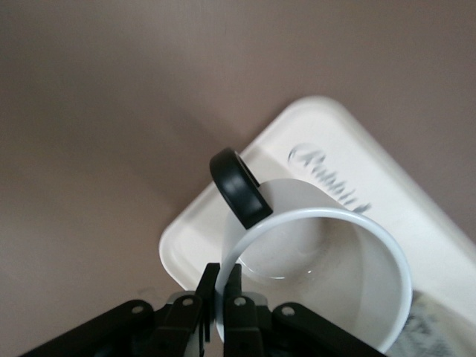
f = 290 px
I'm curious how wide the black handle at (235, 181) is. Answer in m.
Somewhere near 0.016 m.

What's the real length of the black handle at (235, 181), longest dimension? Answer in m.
0.036 m.

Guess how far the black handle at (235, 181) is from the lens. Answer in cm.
That's 12.5 cm.

